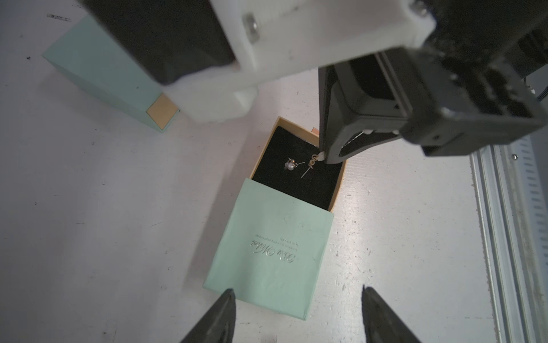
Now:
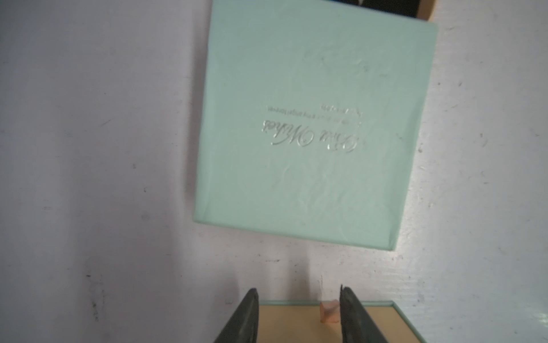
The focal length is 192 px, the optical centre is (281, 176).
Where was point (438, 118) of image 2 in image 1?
[341, 238]
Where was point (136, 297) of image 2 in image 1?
out of view
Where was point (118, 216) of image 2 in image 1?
[145, 286]
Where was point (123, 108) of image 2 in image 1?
[168, 216]
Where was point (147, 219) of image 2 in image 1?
[165, 290]
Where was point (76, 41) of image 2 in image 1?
[152, 177]
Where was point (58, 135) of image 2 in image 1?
[122, 228]
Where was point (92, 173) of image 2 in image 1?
[135, 255]
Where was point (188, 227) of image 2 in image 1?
[191, 297]
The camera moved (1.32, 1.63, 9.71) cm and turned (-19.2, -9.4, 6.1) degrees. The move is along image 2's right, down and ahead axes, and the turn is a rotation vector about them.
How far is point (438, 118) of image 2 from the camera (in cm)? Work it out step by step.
Same point in image 1: (341, 238)
Lens distortion: small
Corrected for the turn = (341, 238) rotated by (19.2, 9.4, -6.1) degrees = (377, 165)
Parallax in x = 377 - 438 = -61 px
Pixels from centre = 377 - 281 = 96 px
Depth = (focal length · move right - pixels from centre · move ahead) / parallax = (192 · 1.32 - 96 · 9.71) / (-61) = (253.44 - 932.16) / (-61) = -678.72 / (-61) = 11.1 cm
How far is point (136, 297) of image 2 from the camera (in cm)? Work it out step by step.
Same point in image 1: out of view, so can't triangulate
Depth ≈ 11.8 cm
